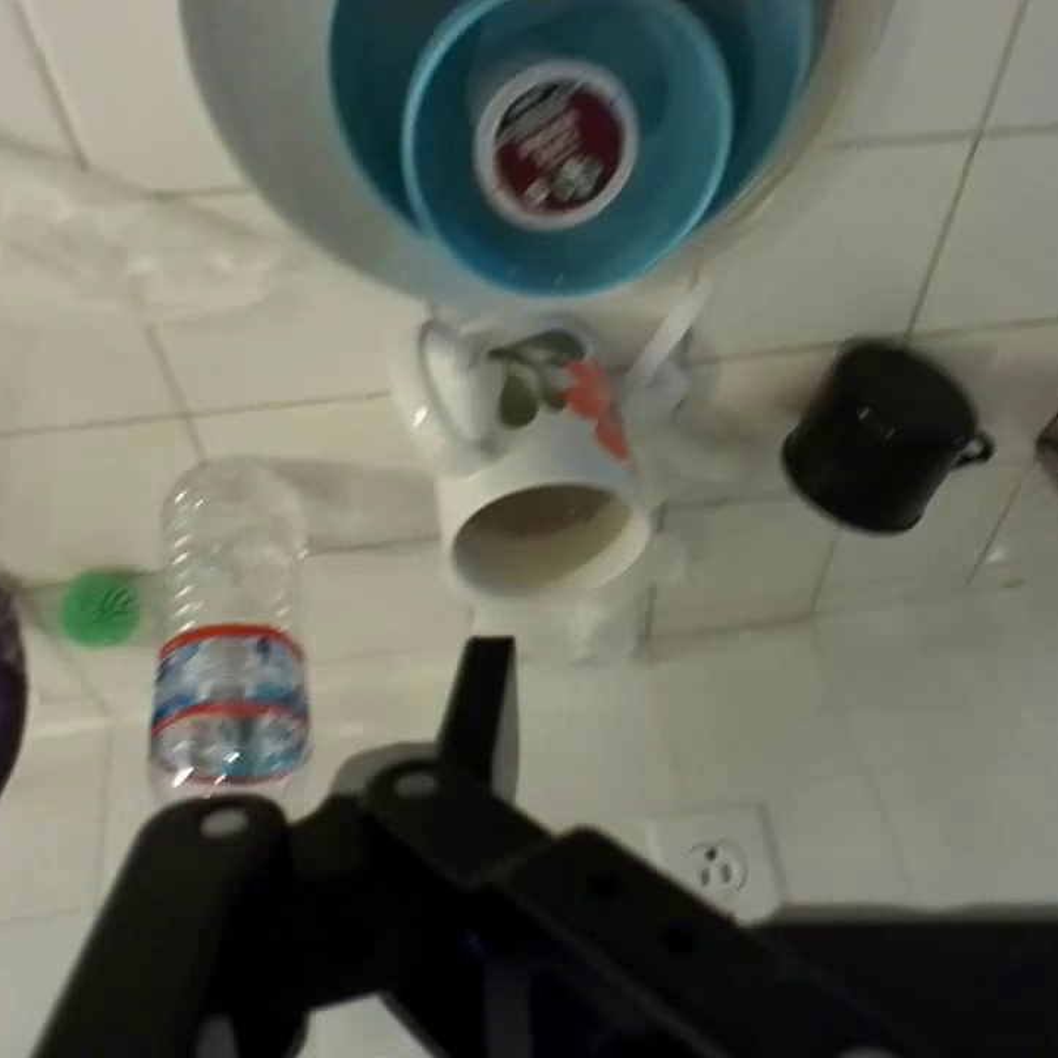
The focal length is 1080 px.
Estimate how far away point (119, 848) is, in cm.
59.9
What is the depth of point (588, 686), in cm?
65.5
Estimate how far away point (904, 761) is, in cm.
63.0
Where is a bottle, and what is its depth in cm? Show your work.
Pixel: (228, 736)
Edges: (165, 628), (296, 628)
Span in the image = 296 - 165 = 131 px
Real span ≈ 5.1 cm
Depth = focal length * real span / span in the image = 1080 * 5.1 / 131 = 42.0 cm
